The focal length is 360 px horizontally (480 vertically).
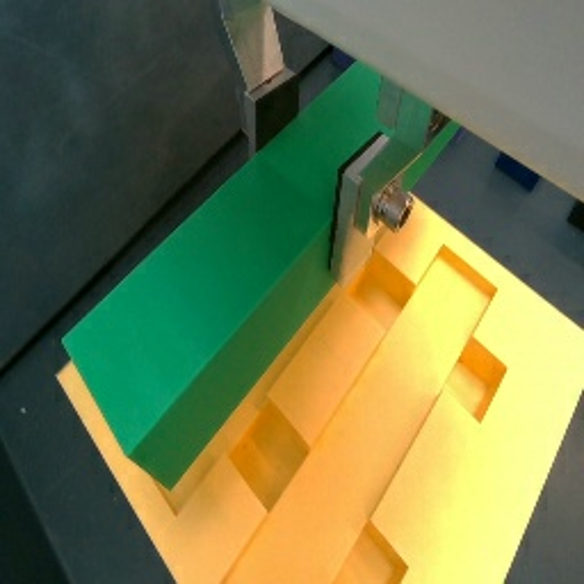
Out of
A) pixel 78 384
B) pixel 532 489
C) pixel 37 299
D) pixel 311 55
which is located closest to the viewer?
pixel 532 489

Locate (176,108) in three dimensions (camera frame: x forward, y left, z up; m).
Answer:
(0.318, 0.097, 0.125)

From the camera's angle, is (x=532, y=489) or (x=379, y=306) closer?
(x=532, y=489)

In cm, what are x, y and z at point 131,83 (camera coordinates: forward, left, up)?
(29.7, 12.9, 13.3)

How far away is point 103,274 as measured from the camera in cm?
30.4

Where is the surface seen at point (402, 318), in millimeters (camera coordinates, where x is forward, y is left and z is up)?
(229, -75, -11)

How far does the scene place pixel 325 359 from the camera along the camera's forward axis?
0.211 metres

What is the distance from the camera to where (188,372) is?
0.098 m

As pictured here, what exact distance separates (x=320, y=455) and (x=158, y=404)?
0.126 metres

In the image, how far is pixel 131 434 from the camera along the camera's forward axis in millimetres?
91

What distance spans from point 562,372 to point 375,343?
10.6 cm

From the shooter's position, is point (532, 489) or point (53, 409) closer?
point (532, 489)

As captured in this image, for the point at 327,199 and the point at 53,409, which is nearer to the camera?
the point at 327,199

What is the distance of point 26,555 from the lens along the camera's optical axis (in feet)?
0.678

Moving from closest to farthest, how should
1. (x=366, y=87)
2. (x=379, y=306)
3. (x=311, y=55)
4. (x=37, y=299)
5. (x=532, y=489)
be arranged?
(x=366, y=87)
(x=532, y=489)
(x=379, y=306)
(x=37, y=299)
(x=311, y=55)

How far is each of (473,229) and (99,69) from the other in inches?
12.89

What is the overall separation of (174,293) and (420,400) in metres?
0.159

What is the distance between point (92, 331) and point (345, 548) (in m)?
0.148

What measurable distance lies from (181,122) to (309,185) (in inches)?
9.31

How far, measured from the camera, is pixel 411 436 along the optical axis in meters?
0.202

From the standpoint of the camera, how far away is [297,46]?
37.9cm

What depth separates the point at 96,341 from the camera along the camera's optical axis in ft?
0.334

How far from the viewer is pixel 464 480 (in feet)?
0.602
